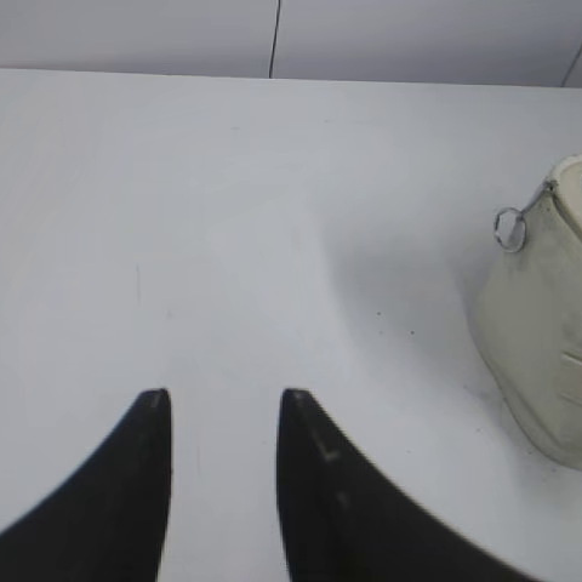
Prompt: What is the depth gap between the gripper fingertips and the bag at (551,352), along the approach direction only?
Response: 0.229 m.

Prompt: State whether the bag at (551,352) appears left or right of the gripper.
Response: Right.

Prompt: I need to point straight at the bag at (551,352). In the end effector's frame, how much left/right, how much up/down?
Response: Right by 0.204 m / down by 0.103 m.

